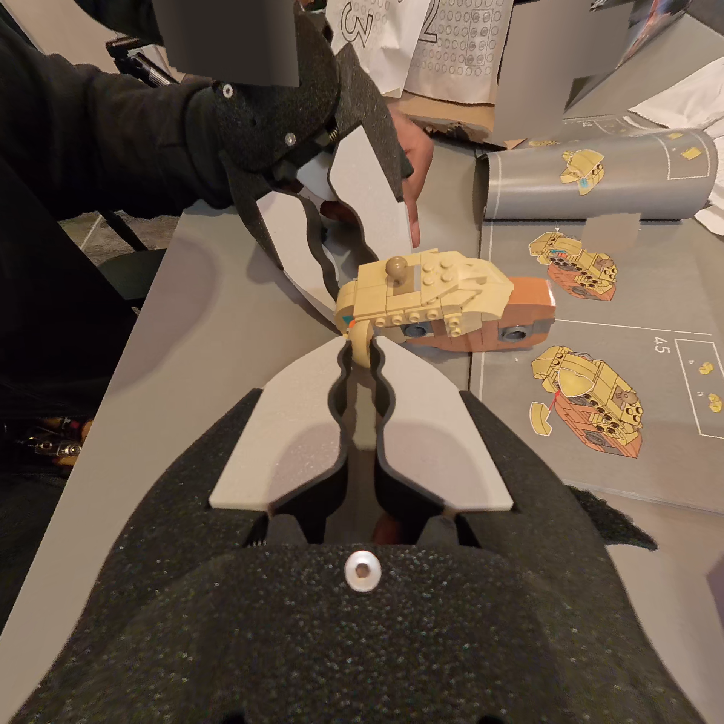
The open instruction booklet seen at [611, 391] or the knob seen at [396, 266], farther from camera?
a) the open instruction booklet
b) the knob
a
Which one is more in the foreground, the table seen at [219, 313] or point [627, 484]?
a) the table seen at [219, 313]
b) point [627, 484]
b
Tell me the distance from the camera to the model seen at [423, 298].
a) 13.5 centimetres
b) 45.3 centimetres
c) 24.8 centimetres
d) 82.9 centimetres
a
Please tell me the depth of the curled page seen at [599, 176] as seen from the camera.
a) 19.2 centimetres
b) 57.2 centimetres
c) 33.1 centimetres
a
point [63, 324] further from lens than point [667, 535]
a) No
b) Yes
b
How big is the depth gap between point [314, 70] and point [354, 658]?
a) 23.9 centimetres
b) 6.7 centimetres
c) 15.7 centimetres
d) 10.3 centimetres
d
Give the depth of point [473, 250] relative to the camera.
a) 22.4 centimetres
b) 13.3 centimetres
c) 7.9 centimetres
a
